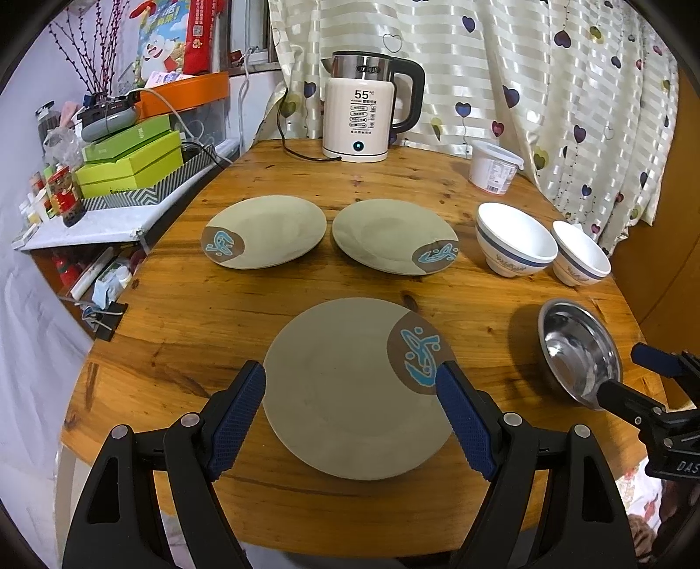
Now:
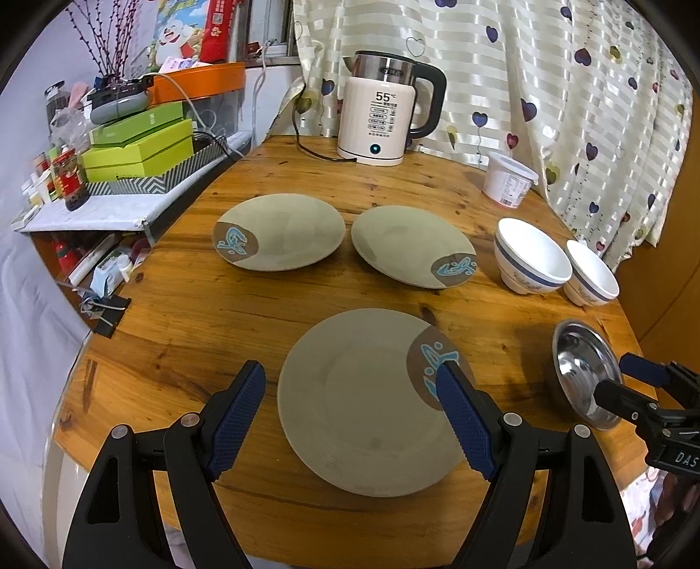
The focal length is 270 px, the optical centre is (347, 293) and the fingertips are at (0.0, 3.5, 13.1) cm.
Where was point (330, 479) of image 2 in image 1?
[313, 463]
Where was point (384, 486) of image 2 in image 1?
[369, 469]
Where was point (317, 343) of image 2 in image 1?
[299, 333]
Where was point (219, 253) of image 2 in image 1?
[208, 256]
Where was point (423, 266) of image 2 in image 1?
[404, 255]
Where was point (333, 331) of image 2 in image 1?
[315, 321]
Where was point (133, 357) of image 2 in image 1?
[131, 357]
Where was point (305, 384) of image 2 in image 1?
[289, 372]
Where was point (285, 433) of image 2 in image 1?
[267, 419]
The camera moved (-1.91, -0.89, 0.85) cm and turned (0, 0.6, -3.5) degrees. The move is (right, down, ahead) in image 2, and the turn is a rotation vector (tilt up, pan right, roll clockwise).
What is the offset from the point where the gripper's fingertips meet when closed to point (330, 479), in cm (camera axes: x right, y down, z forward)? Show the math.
Match in image 1: (313, 463)
Lens distortion: too large to triangulate
Depth by eye ≈ 13.6 cm
Right of the camera ≈ -1.1 cm
Down from the camera ≈ 11.4 cm
Offset = (right, down, depth) - fingertips = (-1.1, 11.4, 13.6) - (0.0, 3.5, 13.1) = (-1.1, 7.9, 0.5) cm
Would closing now pinch that exact spot? no
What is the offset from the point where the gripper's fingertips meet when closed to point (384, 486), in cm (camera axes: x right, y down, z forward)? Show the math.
Match in image 1: (369, 469)
Lens distortion: too large to triangulate
Depth by eye ≈ 13.7 cm
Right of the camera ≈ 2.3 cm
Down from the camera ≈ 12.1 cm
Offset = (right, down, depth) - fingertips = (2.3, 12.1, 13.7) - (0.0, 3.5, 13.1) = (2.3, 8.6, 0.6) cm
Would closing now pinch that exact spot? no
